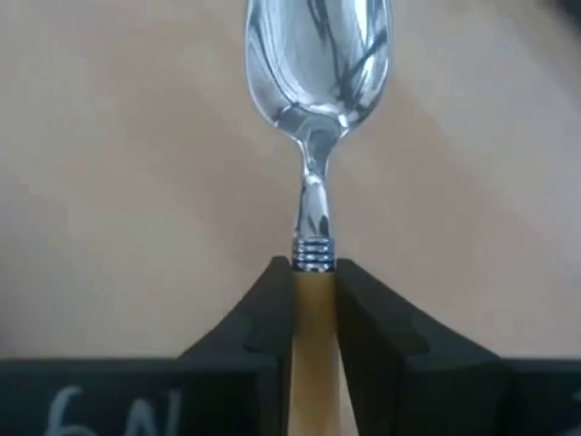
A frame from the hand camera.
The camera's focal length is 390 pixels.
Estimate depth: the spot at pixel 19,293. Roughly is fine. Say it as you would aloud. Twenty centimetres
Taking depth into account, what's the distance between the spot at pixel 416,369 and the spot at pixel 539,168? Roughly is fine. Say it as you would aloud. Twenty-one centimetres
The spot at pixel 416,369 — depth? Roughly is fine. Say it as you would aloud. Five centimetres
